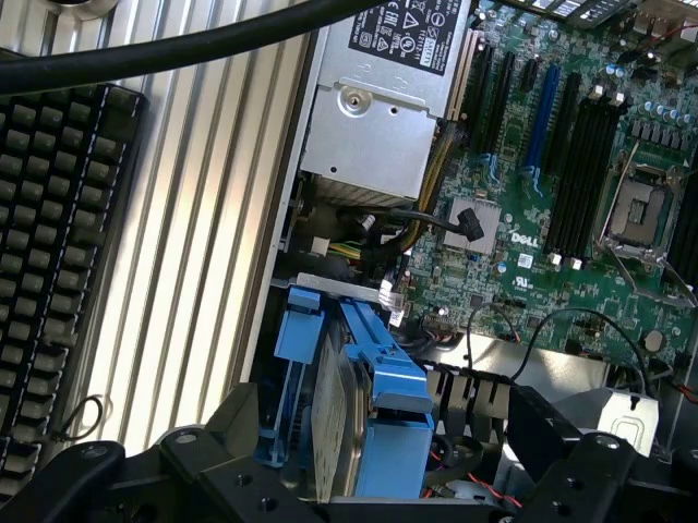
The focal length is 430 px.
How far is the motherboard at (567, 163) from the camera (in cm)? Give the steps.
Real size: about 25.9 cm
Edges: (546, 314), (587, 30)
Size in the image = sqrt((587 - 546)^2 + (314 - 30)^2) = 287 px
Distance = focal length * real size / size in the image = 430 * 25.9 / 287 = 38.8 cm
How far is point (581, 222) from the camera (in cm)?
38.9
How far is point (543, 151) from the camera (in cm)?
38.1
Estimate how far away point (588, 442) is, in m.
0.100
